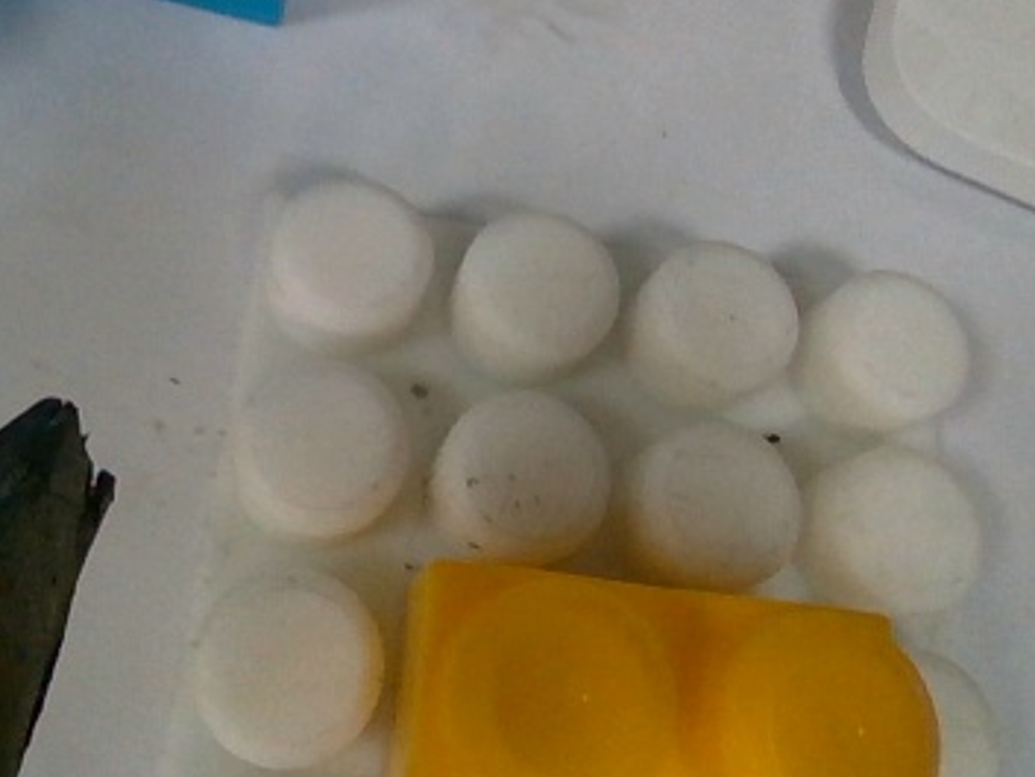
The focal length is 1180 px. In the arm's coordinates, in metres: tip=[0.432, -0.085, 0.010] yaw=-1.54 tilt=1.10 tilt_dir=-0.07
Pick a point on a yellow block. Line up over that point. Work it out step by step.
Yellow block: pixel (573, 705)
Spot straight below the gripper: (437, 606)
Gap right in the image ≈ 0.014 m
Gap up in the image ≈ -0.012 m
Image right, in the arm's axes = (cos(yaw), sin(yaw)) = (cos(-1.54), sin(-1.54)) = (0.031, -1.000)
Image up, in the arm's axes = (-sin(yaw), cos(yaw)) = (1.000, 0.031)
Move = gap right * image right + gap up * image up = 0.014 * (0.031, -1.000) + (-0.012) * (1.000, 0.031) = (-0.012, -0.014) m
Target = tip + move = (0.432, -0.085) + (-0.012, -0.014) = (0.420, -0.099) m
Length of the move = sqrt((-0.012)^2 + (-0.014)^2) = 0.018 m
Lined up before moving (within 0.02 m)? 0.018 < 0.02, so yes
